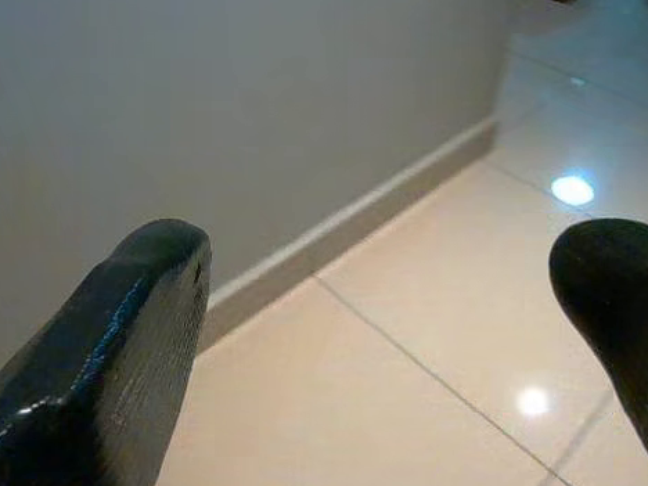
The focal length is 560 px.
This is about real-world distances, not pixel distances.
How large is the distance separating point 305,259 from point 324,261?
5.6 centimetres

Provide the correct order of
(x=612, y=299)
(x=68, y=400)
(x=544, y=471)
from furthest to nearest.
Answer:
(x=544, y=471), (x=612, y=299), (x=68, y=400)

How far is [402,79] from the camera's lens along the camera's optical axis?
3.032 ft

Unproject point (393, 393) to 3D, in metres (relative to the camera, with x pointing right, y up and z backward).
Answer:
(0.110, -0.236, -0.890)

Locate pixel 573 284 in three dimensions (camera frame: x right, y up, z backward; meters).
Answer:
(0.042, -0.007, -0.093)

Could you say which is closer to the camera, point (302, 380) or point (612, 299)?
point (612, 299)

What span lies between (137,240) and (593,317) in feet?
0.241

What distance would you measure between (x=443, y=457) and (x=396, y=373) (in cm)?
14.5

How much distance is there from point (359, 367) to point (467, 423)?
18.6 centimetres

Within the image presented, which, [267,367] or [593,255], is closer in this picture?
[593,255]

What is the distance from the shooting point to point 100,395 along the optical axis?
6.2 centimetres

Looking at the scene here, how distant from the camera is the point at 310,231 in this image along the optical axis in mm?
996

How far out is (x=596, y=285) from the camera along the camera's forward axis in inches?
3.45

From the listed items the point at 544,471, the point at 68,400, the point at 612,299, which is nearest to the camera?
the point at 68,400

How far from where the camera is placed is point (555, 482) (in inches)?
31.90

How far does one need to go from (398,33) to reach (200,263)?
2.727ft

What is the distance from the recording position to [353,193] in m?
1.025

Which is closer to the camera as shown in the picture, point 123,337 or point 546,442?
point 123,337

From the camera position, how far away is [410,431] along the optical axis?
854mm

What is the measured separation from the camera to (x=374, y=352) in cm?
93.9

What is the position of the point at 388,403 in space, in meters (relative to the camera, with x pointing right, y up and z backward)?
(0.100, -0.248, -0.880)

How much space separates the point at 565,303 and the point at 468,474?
0.803 meters

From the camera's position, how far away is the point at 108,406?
6.5 centimetres
